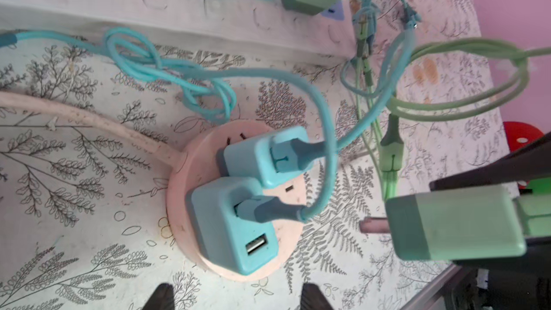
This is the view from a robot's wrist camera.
horizontal and vertical end effector correction for the green plug at (x=457, y=222) - right: 9 cm, up: 0 cm
the round socket at (x=181, y=175) range from camera - 18 cm
the round socket at (x=181, y=175) L/R of the fingertips - left
remaining stroke from the fingertips to the green plug at (x=457, y=222) - 3 cm
